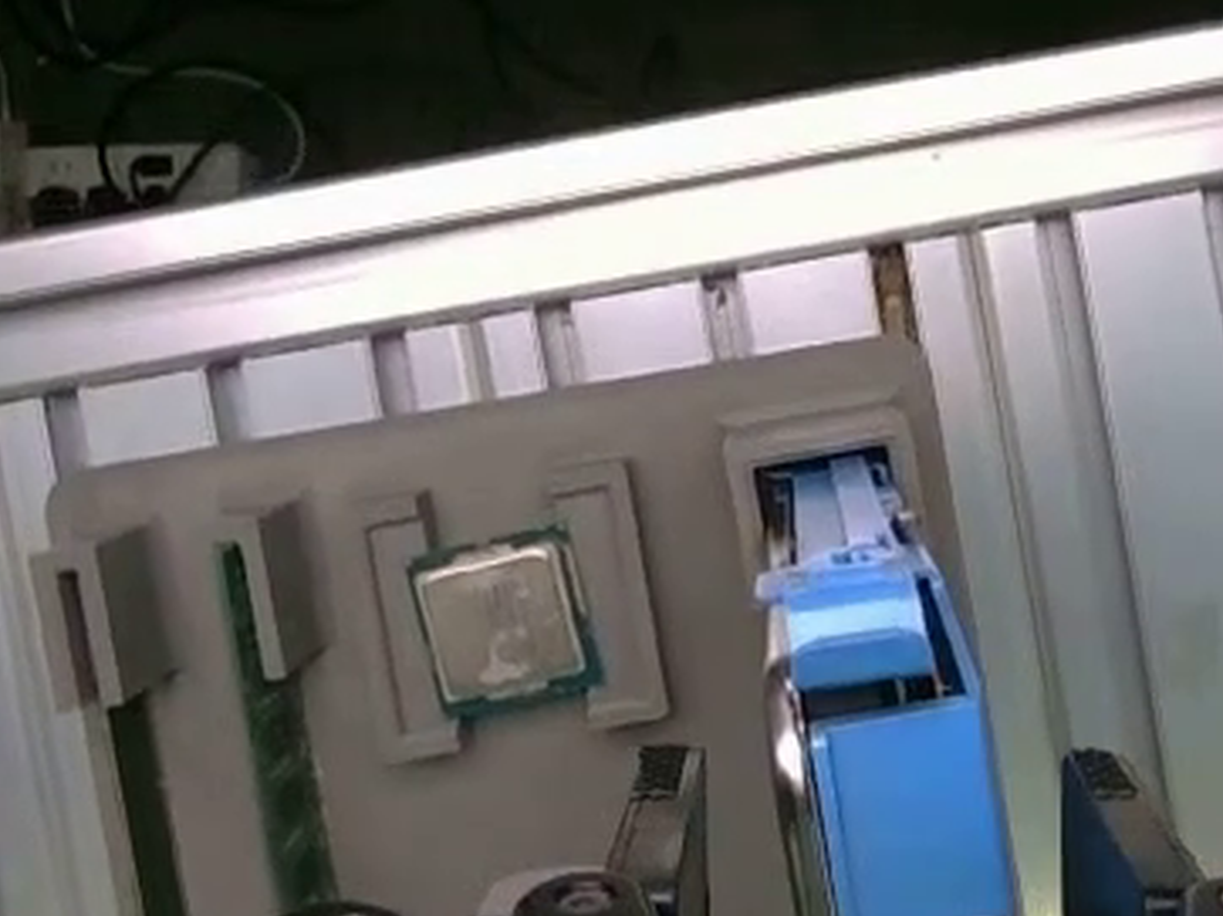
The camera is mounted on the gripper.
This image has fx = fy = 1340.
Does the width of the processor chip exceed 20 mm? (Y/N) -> Y
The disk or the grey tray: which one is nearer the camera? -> Between the disk and the grey tray, the one more in the foreground is the disk.
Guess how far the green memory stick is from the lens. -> The range from the camera to the green memory stick is 295 mm.
